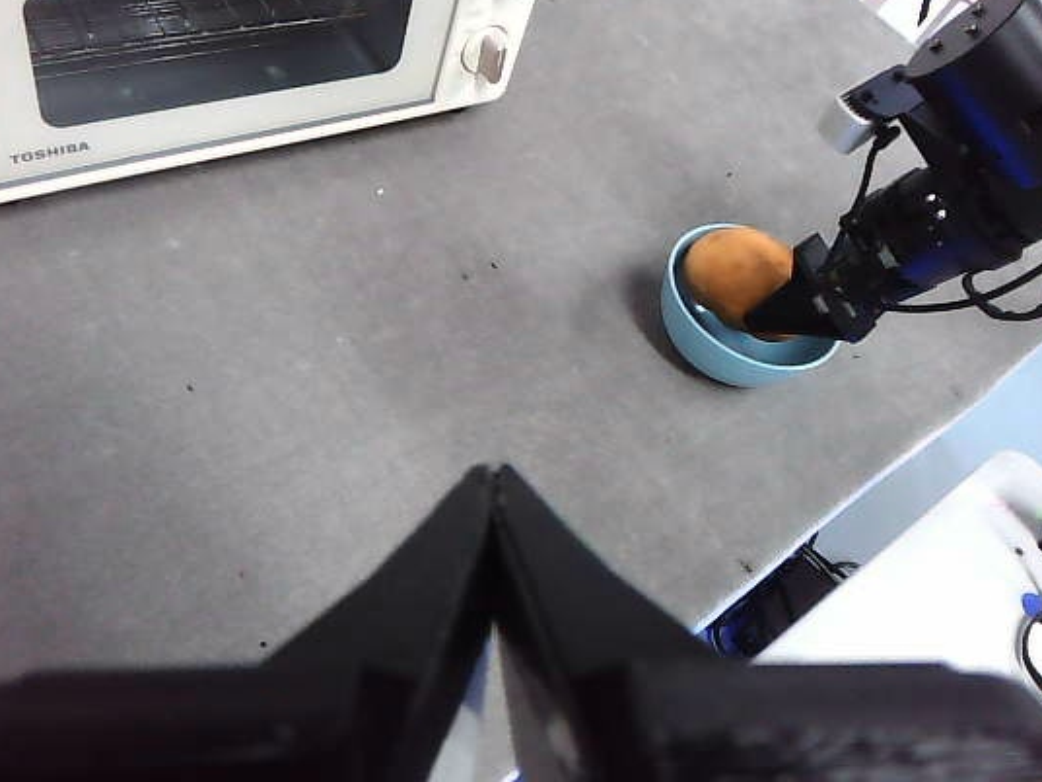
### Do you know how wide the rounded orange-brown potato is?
2.2 inches

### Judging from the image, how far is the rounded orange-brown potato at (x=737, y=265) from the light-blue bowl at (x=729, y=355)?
2.2 inches

